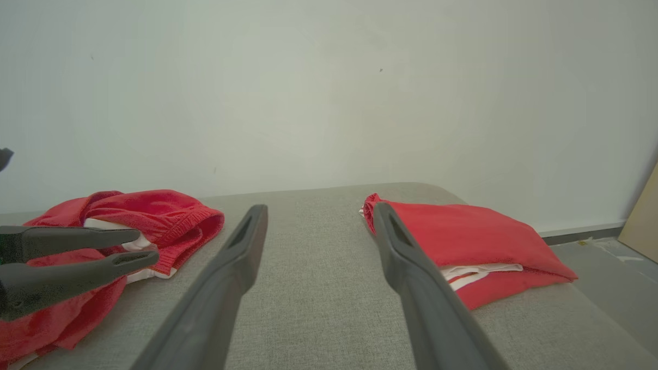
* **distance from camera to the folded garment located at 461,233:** 29.8 centimetres
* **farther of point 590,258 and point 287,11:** point 590,258
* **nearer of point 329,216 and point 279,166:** point 329,216
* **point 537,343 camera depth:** 20.5 centimetres
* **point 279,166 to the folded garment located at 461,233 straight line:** 42.8 centimetres
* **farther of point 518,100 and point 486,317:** point 518,100
